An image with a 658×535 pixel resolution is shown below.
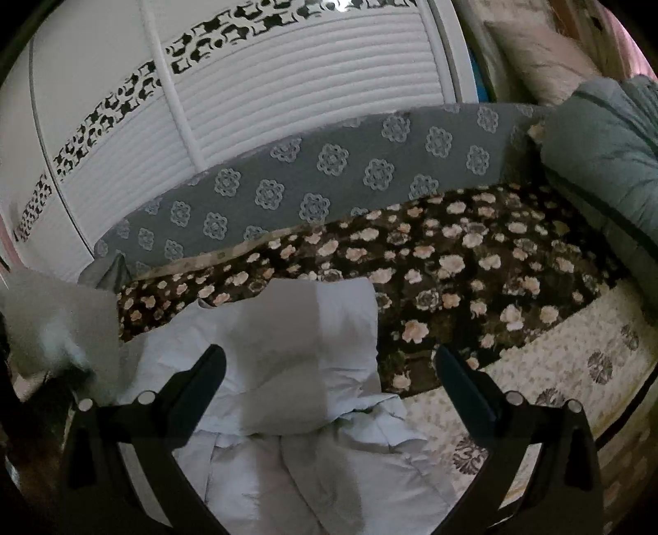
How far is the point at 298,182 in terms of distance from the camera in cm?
61.4

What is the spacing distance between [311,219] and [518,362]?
1.829ft

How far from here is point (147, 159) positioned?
72.3cm

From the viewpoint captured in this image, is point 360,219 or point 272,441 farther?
point 360,219

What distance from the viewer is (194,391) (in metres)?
0.079

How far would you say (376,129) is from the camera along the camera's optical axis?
550mm

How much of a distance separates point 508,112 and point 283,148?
2.133ft

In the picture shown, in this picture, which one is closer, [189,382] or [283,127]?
[189,382]

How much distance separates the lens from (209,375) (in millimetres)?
93

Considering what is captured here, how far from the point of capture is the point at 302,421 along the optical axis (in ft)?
0.708

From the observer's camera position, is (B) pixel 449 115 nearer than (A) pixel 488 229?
No

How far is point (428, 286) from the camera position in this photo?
389mm

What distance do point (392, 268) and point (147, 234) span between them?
0.749 meters

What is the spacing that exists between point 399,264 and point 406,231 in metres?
0.101

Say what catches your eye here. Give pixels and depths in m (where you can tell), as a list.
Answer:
- grey patterned cover [329, 165]: 0.595 m
- pale garment [288, 350]
- white slatted doors [309, 82]: 0.616 m
- bed [555, 379]
- grey pillow [596, 165]
- dark floral blanket [452, 255]: 0.418 m

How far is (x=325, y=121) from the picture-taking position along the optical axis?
0.694m

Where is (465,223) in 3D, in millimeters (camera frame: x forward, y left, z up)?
(469, -286, 103)

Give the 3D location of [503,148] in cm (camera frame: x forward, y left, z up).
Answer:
(51.6, -48.5, 34.3)
